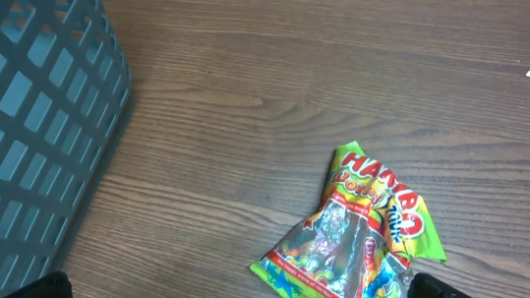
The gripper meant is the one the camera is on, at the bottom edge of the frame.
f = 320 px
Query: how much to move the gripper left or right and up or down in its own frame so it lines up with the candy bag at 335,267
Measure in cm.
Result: right 8.4 and down 11.1
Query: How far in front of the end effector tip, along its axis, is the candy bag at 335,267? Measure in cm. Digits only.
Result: 13.5
